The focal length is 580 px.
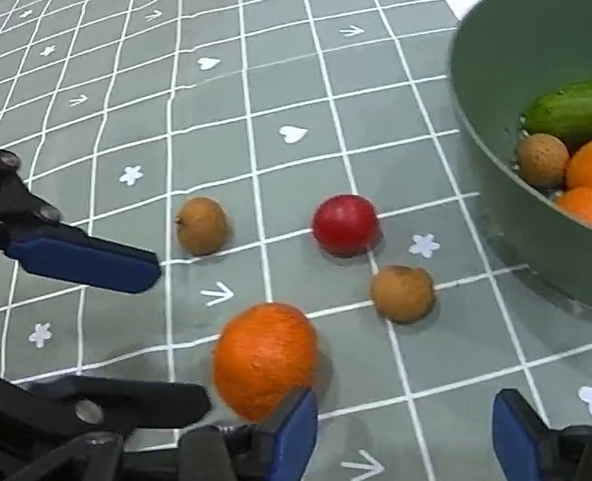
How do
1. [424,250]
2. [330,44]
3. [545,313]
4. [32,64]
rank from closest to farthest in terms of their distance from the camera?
1. [545,313]
2. [424,250]
3. [330,44]
4. [32,64]

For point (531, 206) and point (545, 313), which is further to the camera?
point (545, 313)

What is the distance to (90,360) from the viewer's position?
10.69 inches

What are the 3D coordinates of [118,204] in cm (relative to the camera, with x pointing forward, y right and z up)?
(32.9, -10.1, 2.0)

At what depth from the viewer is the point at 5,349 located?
0.286 metres

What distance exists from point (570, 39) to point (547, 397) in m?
0.188

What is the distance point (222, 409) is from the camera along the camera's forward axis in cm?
24.2

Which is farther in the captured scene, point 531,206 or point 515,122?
point 515,122

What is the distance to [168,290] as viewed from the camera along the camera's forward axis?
0.286 meters

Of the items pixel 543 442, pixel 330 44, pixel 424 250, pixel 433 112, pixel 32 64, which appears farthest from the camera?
pixel 32 64

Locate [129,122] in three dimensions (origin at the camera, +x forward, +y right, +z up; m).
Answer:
(0.373, -0.110, 0.075)

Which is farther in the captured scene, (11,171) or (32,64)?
(32,64)

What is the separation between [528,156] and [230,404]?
175 mm

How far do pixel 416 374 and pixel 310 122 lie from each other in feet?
0.542

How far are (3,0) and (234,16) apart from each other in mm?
336

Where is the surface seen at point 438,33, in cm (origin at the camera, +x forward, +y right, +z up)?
(37.2, 9.0, 13.8)

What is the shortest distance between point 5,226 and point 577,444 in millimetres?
170

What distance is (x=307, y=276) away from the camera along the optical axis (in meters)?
0.276

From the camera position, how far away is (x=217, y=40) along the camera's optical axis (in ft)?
1.351

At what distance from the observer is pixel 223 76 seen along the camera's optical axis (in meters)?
0.382

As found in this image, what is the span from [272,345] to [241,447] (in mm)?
110

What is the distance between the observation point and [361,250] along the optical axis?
0.904 ft

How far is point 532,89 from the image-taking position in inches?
11.34
